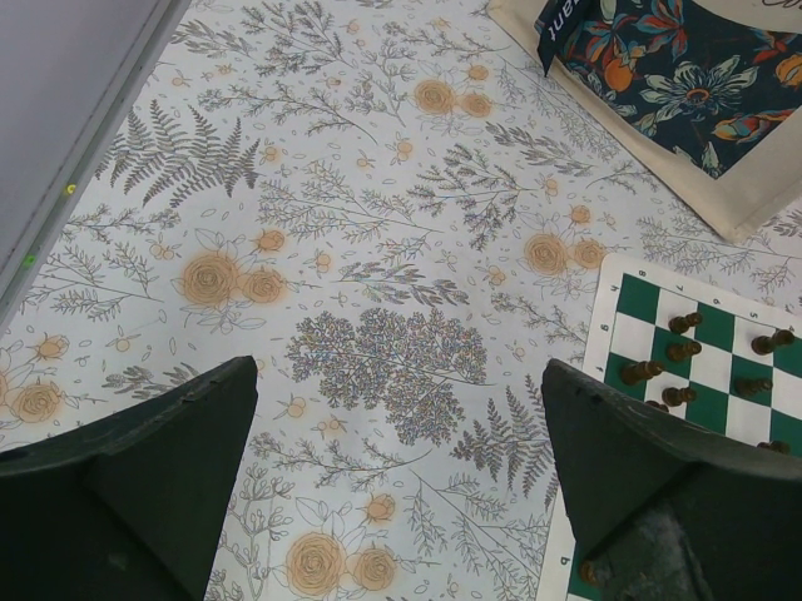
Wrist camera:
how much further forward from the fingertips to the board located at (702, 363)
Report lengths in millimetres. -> 151 millimetres forward.
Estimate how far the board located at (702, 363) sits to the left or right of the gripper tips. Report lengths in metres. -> Close to 0.258 metres to the right.
